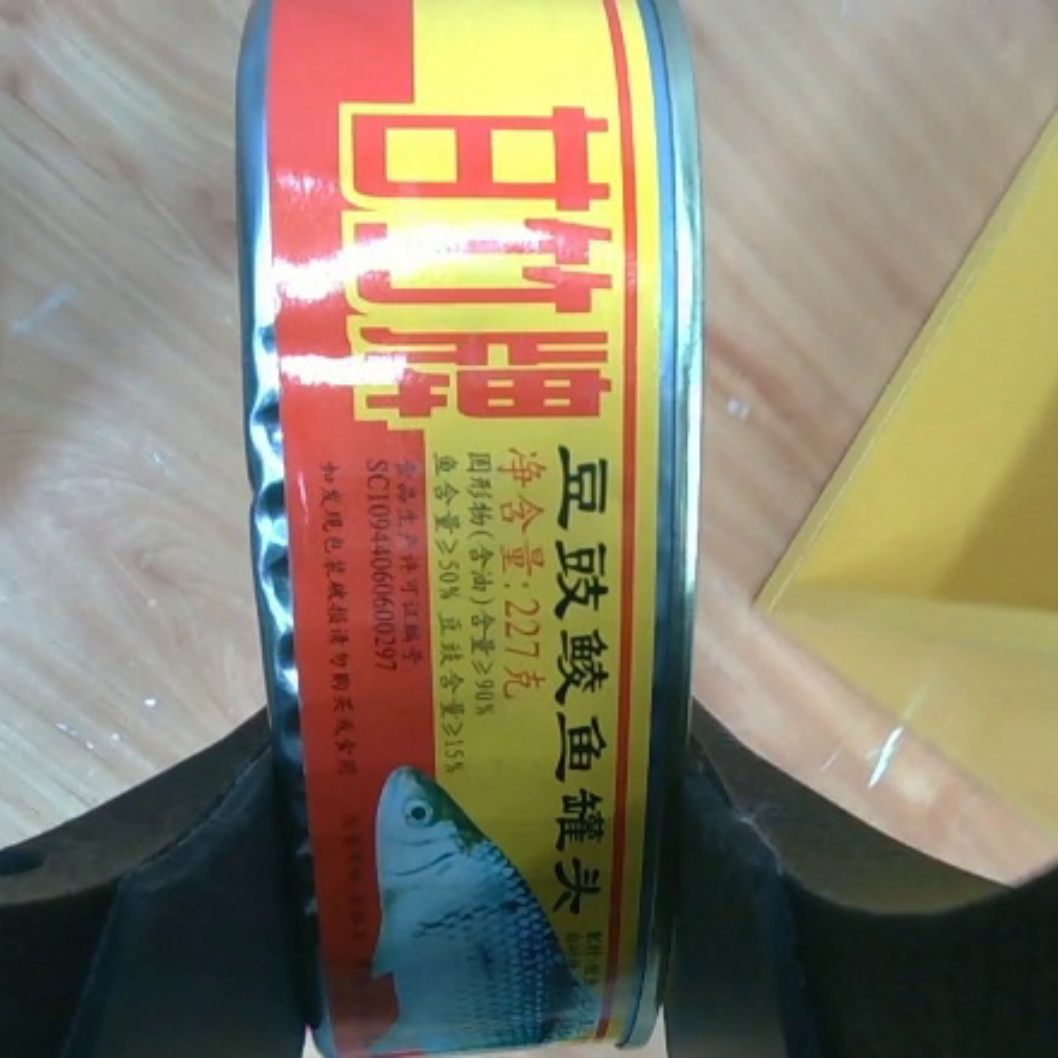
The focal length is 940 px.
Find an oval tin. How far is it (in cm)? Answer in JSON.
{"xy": [470, 186], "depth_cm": 8.7}
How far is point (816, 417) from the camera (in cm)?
36.6
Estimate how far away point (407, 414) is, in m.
0.088
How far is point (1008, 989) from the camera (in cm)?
3.8
